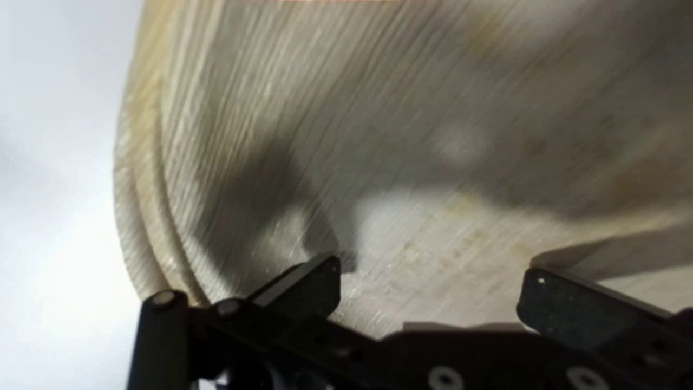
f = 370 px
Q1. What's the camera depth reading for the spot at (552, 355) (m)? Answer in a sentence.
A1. The camera is separated from the spot at (552, 355) by 0.077 m.

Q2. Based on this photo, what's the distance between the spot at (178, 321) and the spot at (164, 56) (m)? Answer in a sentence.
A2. distance from the spot at (178, 321) to the spot at (164, 56) is roughly 0.078 m

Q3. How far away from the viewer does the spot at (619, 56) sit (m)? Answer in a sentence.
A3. The distance between the lens and the spot at (619, 56) is 0.103 m.

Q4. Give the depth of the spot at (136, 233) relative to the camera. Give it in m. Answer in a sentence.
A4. Seen from the camera, the spot at (136, 233) lies at a depth of 0.144 m.

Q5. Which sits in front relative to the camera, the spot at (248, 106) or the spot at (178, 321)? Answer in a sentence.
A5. From the camera's viewpoint, the closer of the spot at (248, 106) and the spot at (178, 321) is the spot at (178, 321).

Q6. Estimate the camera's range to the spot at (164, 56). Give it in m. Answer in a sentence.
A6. The estimated depth of the spot at (164, 56) from the camera is 0.113 m.

